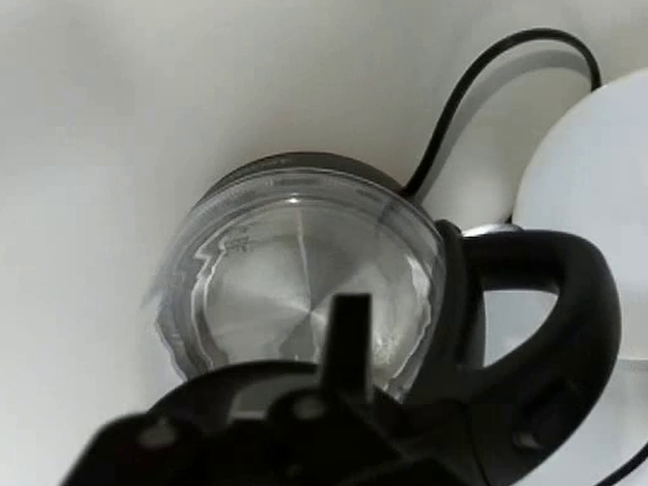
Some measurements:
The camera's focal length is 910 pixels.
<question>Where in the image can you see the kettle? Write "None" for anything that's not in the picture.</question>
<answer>300,260</answer>
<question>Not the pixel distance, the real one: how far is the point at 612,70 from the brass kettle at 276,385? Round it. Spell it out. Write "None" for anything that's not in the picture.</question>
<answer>None</answer>
